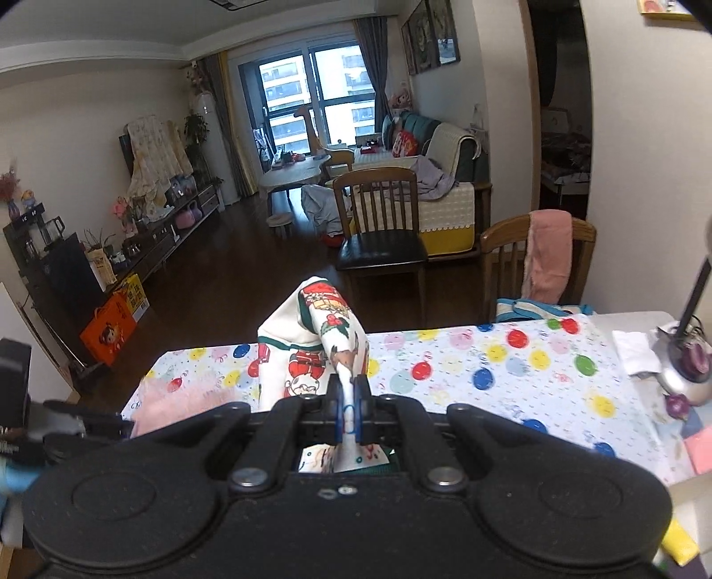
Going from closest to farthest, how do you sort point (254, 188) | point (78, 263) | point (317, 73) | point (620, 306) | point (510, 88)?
point (620, 306), point (510, 88), point (78, 263), point (317, 73), point (254, 188)

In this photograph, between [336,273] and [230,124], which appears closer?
[336,273]

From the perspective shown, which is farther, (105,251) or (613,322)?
(105,251)

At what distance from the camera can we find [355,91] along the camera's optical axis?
381.7cm

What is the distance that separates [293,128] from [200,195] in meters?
1.641

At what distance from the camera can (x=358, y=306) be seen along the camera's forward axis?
1.802m

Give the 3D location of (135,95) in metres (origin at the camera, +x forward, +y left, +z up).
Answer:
(2.512, 2.339, 2.256)

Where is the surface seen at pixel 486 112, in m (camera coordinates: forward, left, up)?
(1.514, -0.761, 1.061)

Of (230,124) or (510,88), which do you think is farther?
(230,124)

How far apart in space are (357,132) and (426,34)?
2152 mm

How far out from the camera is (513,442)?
0.230 feet

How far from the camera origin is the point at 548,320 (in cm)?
55.9

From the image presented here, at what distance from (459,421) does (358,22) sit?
4653 mm

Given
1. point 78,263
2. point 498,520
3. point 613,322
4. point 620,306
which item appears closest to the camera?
point 498,520

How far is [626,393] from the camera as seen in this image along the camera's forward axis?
383 mm

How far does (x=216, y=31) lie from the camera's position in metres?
2.831

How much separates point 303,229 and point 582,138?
3.002 meters

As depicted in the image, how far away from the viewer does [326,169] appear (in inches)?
133.99

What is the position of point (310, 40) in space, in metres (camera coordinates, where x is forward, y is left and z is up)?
(3.333, 0.512, 3.436)

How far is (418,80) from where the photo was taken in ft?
9.652

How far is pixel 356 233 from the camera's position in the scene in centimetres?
179.6

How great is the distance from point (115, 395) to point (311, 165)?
287.2 cm

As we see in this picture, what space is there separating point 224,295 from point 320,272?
72.3 cm
